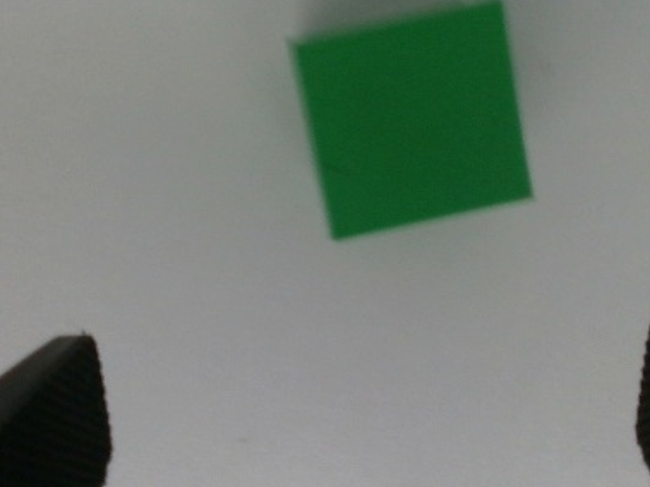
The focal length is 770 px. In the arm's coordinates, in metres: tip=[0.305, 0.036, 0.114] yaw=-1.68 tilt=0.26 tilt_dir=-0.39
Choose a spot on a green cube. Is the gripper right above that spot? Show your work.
Green cube: pixel (414, 115)
Spot straight below the gripper: (339, 275)
Error right in the image ≈ 0.014 m
Error up in the image ≈ 0.047 m
Image right, in the arm's axes = (cos(yaw), sin(yaw)) = (cos(-1.68), sin(-1.68)) = (-0.109, -0.994)
Image up, in the arm's axes = (-sin(yaw), cos(yaw)) = (0.994, -0.109)
Move = error right · image right + error up · image up = 0.014 · (-0.109, -0.994) + 0.047 · (0.994, -0.109) = (0.045, -0.019) m
Goal = tip + move = (0.305, 0.036) + (0.045, -0.019) = (0.350, 0.017) m
Length of the move = √(0.045² + (-0.019)²) = 0.049 m
Lined up (within 0.02 m)? 0.049 ≥ 0.02, so no
